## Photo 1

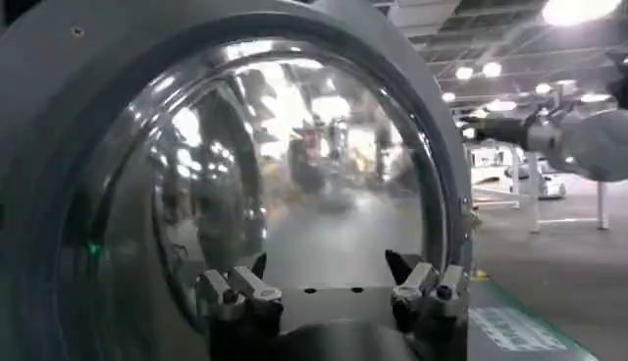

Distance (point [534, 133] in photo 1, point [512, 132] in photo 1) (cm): 4.3
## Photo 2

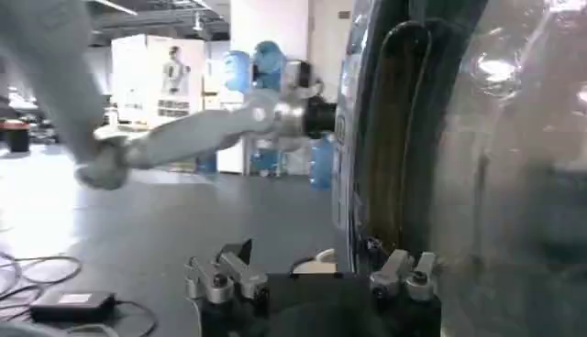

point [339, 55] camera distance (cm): 328.1
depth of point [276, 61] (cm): 318.1
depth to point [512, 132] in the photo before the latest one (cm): 64.1
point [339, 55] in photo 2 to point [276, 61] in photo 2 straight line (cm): 69.4
